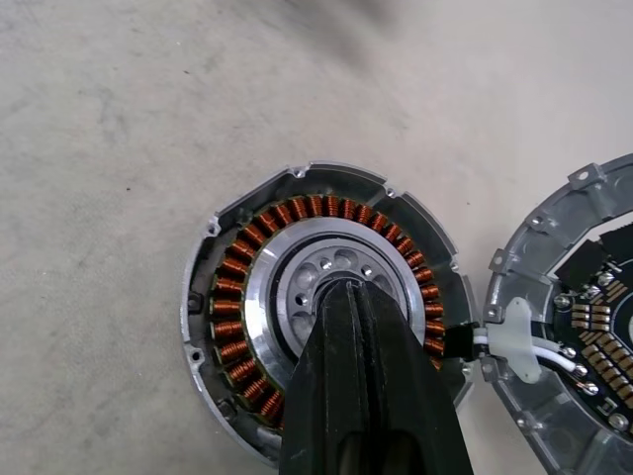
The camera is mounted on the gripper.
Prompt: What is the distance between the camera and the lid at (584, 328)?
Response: The camera is 10 cm from the lid at (584, 328).

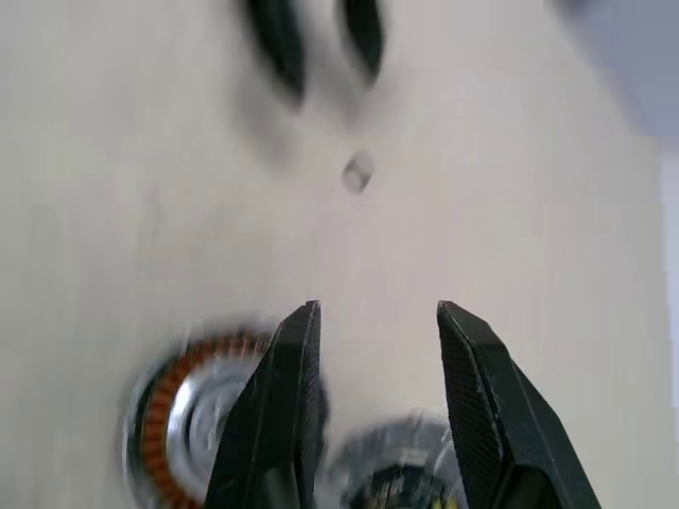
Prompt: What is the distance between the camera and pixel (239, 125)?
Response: The camera is 21 cm from pixel (239, 125).

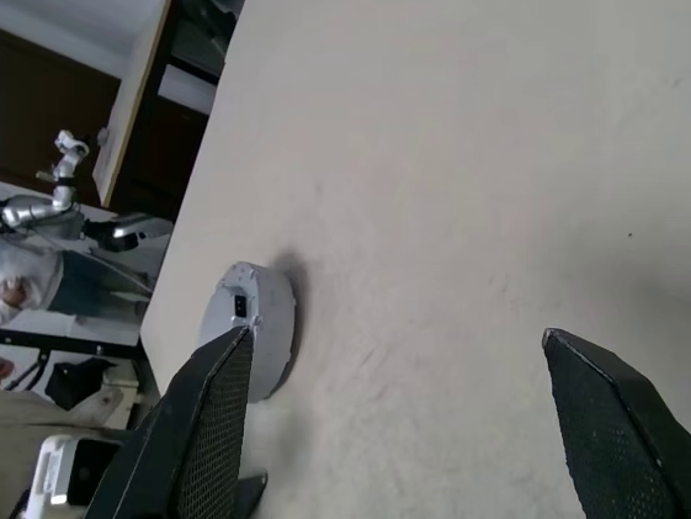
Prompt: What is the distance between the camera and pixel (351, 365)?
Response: The camera is 25 cm from pixel (351, 365).

